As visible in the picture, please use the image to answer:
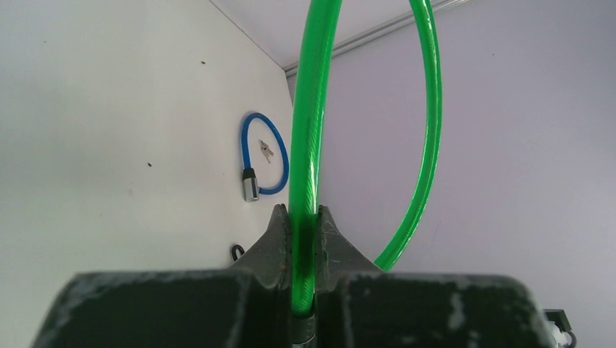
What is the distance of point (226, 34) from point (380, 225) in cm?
61.2

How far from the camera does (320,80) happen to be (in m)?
0.113

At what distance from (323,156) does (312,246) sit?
0.861 m

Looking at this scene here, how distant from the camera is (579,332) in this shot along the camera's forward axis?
67.7 cm

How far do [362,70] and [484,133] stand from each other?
38.2 centimetres

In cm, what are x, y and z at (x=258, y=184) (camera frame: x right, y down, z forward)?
(-9.9, 2.1, 63.2)

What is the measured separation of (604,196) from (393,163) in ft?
1.525

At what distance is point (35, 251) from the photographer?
0.856 ft

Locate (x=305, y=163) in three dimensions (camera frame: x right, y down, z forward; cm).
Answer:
(-0.1, -0.4, 11.5)

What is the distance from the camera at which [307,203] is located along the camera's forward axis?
0.383 feet

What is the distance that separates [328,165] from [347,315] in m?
0.911

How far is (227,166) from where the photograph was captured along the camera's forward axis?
553 millimetres

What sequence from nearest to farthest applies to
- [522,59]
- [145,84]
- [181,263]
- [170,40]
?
[181,263] → [145,84] → [170,40] → [522,59]

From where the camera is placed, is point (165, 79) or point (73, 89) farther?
point (165, 79)

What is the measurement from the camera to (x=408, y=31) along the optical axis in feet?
2.964

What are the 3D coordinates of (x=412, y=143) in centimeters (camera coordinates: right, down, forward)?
(28.4, -8.3, 85.9)

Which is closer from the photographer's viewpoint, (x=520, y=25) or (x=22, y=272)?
(x=22, y=272)

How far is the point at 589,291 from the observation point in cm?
67.9

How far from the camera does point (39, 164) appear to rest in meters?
0.282

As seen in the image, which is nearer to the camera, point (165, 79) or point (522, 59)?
point (165, 79)

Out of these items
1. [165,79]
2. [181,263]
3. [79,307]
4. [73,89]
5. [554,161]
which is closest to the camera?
[79,307]

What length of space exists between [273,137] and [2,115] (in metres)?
0.531

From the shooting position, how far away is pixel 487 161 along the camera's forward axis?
0.784 meters
